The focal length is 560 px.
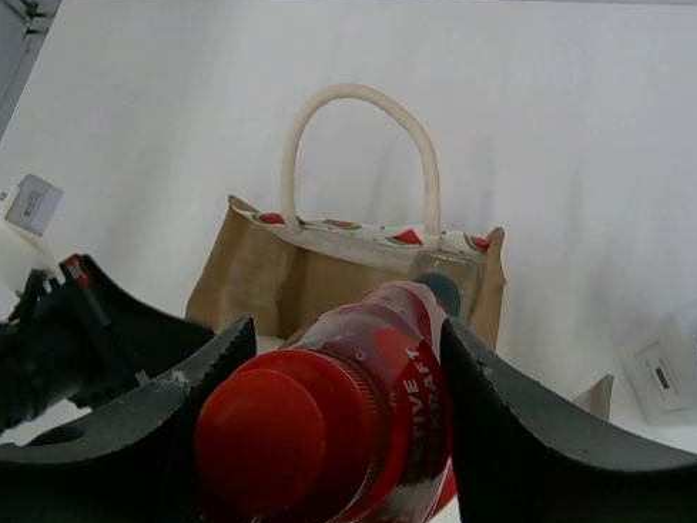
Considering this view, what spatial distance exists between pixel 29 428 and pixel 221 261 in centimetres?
33.7

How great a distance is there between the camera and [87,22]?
2.530 ft

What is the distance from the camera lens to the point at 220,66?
68.8 centimetres

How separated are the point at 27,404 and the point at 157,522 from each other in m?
0.30

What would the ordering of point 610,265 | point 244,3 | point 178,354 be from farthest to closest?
point 244,3, point 610,265, point 178,354

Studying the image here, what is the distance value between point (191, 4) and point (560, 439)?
789mm

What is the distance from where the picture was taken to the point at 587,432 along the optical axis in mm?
76

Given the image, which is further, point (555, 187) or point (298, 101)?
point (298, 101)

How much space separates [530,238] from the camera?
0.53 meters

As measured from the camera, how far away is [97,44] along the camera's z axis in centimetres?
75.2

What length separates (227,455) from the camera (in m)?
0.09

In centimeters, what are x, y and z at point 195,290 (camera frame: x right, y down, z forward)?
(-11.7, 2.2, 43.2)

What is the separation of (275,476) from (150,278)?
57.0cm

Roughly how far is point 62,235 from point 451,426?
655mm

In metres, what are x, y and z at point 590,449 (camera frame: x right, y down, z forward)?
(0.030, 0.023, 0.068)

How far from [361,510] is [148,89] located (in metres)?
0.71

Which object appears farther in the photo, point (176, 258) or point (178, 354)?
point (176, 258)

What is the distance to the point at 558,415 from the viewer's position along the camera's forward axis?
0.08 meters

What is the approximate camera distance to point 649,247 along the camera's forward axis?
1.654 feet

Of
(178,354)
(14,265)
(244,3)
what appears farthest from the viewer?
(244,3)

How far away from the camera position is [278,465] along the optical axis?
8.5 cm

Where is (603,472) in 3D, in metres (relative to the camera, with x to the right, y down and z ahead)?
(0.022, 0.018, 0.048)

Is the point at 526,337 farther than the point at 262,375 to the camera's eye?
Yes
